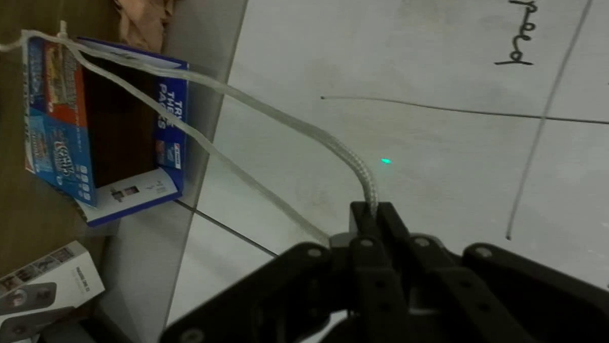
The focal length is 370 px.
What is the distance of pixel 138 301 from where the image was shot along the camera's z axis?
78.9 centimetres

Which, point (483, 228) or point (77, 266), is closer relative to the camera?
point (483, 228)

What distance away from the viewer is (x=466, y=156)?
16.79 inches

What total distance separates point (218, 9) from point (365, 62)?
1.112 feet

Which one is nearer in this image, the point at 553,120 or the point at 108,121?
the point at 553,120

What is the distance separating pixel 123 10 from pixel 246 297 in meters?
0.754

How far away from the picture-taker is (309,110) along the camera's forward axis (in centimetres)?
55.6

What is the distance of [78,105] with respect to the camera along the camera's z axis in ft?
1.639

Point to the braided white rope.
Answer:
(304, 126)

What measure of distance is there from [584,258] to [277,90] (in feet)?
1.471

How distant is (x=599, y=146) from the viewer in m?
0.357

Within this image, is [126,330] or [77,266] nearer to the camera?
[77,266]

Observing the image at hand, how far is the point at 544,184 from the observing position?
1.250 ft

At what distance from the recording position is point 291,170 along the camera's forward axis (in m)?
0.572

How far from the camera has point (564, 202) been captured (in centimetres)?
37.1

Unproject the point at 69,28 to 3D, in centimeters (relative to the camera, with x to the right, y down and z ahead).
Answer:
(-41.2, -25.1, 65.9)

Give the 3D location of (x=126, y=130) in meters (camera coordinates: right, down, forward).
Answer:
(-0.365, -0.084, 0.764)

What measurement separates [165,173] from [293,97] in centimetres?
28.2
